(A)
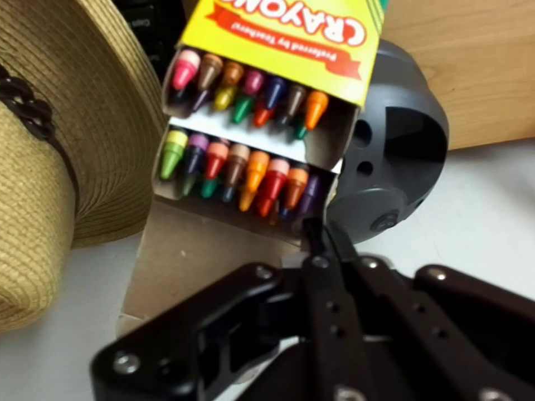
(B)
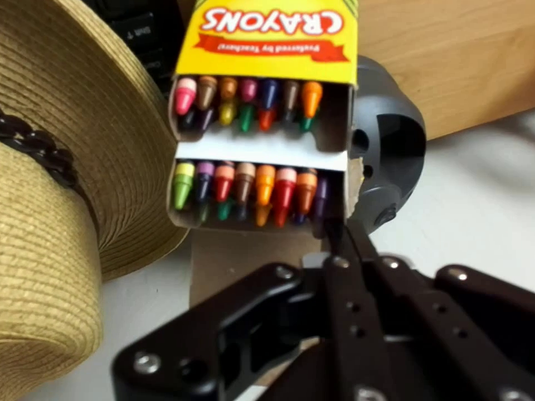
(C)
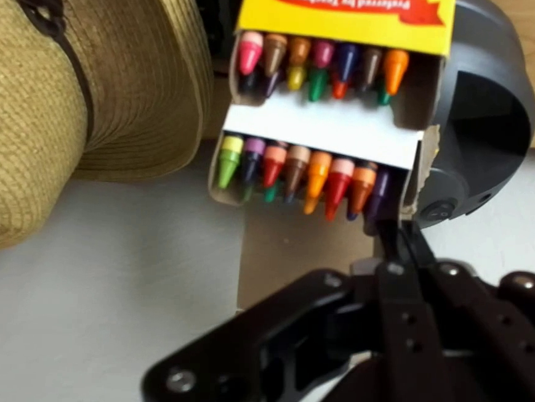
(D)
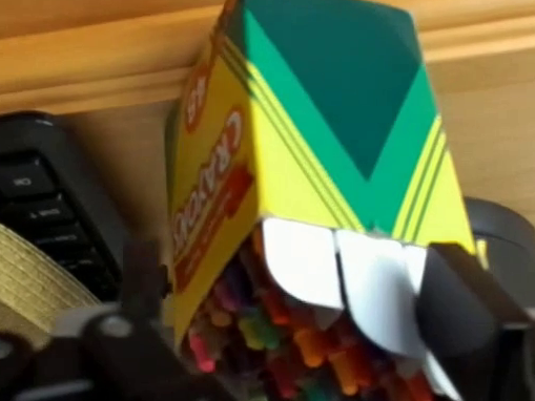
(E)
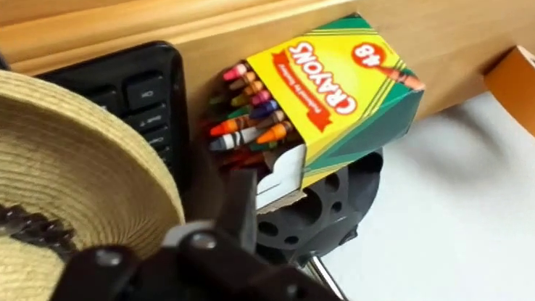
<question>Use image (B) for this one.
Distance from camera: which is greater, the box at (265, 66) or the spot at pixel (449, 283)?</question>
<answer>The box at (265, 66) is the farther one.</answer>
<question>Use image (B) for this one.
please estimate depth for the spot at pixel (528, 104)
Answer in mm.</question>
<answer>The camera is 463 millimeters from the spot at pixel (528, 104).</answer>
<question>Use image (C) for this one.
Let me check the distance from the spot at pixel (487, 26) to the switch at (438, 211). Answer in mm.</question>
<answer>About 104 millimeters, straight-line.</answer>
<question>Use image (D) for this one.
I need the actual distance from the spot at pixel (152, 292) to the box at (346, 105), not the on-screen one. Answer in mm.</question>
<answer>approx 79 millimeters</answer>
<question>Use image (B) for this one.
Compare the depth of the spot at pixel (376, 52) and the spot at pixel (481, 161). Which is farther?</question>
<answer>Farther: the spot at pixel (481, 161)</answer>
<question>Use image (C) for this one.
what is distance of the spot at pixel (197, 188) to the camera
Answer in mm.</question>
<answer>Roughly 369 millimeters from the viewpoint.</answer>
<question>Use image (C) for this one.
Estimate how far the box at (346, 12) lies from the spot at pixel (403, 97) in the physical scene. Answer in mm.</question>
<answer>Around 34 millimeters, point to point.</answer>
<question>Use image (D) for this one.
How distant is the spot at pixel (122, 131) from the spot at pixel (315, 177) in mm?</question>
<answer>approx 115 millimeters</answer>
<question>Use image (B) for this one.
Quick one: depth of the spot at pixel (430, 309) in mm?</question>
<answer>96 millimeters, roughly.</answer>
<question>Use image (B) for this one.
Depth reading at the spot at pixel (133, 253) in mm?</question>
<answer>I'd say 333 millimeters.</answer>
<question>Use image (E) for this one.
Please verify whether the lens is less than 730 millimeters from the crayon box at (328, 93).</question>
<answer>Yes.</answer>
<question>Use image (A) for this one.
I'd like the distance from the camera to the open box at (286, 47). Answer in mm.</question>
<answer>It's roughly 143 millimeters from the lens.</answer>
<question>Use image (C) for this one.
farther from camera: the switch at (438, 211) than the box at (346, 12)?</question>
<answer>Yes.</answer>
